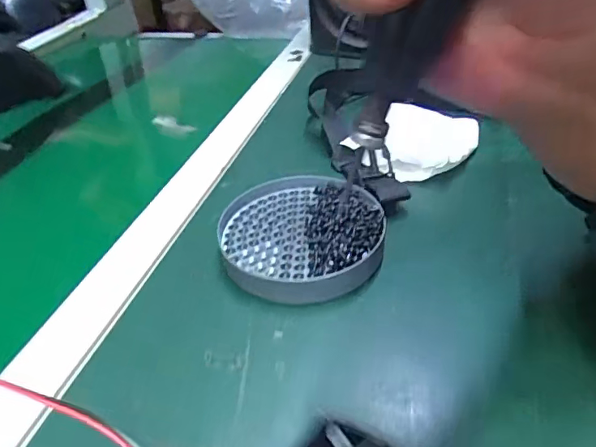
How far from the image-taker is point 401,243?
353mm

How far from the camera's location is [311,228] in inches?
13.56

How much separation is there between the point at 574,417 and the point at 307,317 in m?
0.150

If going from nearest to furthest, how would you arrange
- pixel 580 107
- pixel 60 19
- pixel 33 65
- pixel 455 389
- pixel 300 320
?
pixel 580 107 → pixel 455 389 → pixel 300 320 → pixel 33 65 → pixel 60 19

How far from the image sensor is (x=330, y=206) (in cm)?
35.2

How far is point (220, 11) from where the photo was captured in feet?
2.923

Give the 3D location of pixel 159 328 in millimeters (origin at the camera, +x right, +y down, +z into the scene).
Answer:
(-87, 67, 313)

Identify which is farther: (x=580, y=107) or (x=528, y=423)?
(x=528, y=423)

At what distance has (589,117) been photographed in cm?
18.9

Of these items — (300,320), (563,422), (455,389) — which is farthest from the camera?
(300,320)

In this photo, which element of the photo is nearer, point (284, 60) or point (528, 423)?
point (528, 423)

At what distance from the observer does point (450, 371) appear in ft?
0.918

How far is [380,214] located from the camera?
13.20 inches

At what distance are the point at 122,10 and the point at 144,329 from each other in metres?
0.856

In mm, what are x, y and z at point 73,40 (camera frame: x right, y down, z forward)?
(-396, -323, 891)

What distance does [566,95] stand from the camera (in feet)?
0.582

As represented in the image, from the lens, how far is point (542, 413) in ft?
0.828

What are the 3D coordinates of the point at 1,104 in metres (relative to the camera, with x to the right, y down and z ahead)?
(-0.361, -0.144, 0.613)

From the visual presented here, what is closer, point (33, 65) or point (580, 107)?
point (580, 107)

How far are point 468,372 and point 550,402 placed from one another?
0.141 feet

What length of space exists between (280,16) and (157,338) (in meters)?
0.689

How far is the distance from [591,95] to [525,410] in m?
0.164

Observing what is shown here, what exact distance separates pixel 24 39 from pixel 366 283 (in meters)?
0.839
